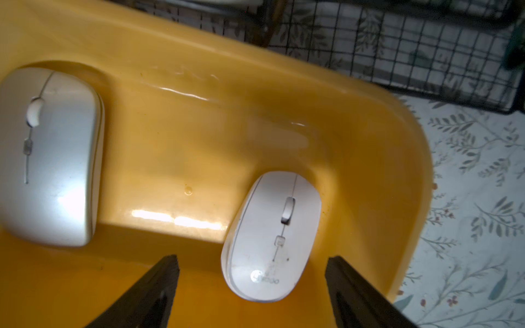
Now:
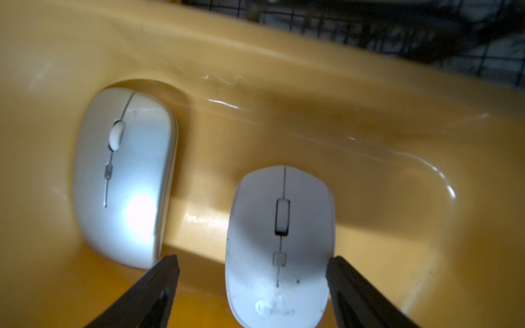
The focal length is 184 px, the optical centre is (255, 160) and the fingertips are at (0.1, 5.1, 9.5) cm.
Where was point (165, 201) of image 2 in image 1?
[95, 179]
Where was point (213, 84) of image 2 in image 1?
[139, 68]
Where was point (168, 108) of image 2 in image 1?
[92, 88]
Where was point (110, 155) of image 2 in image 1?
[29, 131]
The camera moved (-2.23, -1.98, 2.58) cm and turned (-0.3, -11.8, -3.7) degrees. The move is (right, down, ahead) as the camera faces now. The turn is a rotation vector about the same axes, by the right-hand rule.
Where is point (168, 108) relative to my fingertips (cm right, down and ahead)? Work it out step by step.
In image 1: (92, 88)
Lens distortion: small
With the camera's turn undone = (92, 88) rotated by (0.3, 11.8, 3.7) degrees = (154, 89)
Disparity in y = 89 - 108 = -19 px
Pixels from centre = 89 - 160 = -71 px
Depth = (focal length · move down - pixels from centre · move ahead) / disparity = (184 · (-1.98) - (-71) · 2.58) / (-19) = (-364.32 - (-183.18)) / (-19) = -181.14 / (-19) = 9.5 cm
Right of the camera ≈ -4.5 cm
Down from the camera ≈ -2.5 cm
From the fingertips = (right, down, depth) - fingertips = (-4.5, -2.5, 9.5) - (0.1, 5.1, 9.5) = (-4.6, -7.6, 0.0) cm
Between the fingers? no
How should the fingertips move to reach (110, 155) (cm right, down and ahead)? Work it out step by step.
In image 1: (29, 131)
Lens distortion: small
With the camera's turn undone = (29, 131) rotated by (0.3, 11.8, 3.7) degrees = (107, 125)
Disparity in y = 125 - 155 = -30 px
Pixels from centre = 125 - 160 = -35 px
Depth = (focal length · move down - pixels from centre · move ahead) / disparity = (184 · (-1.98) - (-35) · 2.58) / (-30) = (-364.32 - (-90.3)) / (-30) = -274.02 / (-30) = 9.1 cm
Right of the camera = (x - centre x) · depth / focal length = (110 - 255) · 9.1 / 184 = -7.2 cm
Down from the camera = (y - centre y) · depth / focal length = (155 - 160) · 9.1 / 184 = -0.2 cm
From the fingertips = (right, down, depth) - fingertips = (-7.2, -0.2, 9.1) - (0.1, 5.1, 9.5) = (-7.3, -5.3, -0.4) cm
Between the fingers? no
